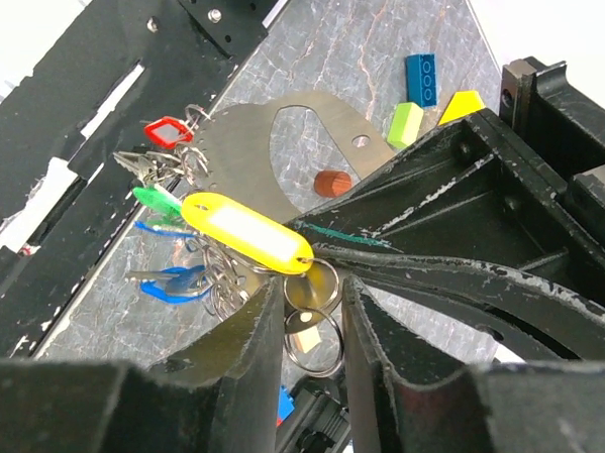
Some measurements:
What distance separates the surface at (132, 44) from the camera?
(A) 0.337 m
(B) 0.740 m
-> A
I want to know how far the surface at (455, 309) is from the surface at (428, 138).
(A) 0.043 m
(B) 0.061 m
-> B
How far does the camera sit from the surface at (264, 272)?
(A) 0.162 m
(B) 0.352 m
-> A
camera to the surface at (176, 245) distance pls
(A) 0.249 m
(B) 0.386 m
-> B
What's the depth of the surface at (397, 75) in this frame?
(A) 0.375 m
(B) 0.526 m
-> B
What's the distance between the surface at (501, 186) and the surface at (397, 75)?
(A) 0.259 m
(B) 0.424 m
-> B
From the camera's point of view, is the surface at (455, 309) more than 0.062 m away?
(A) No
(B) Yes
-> B
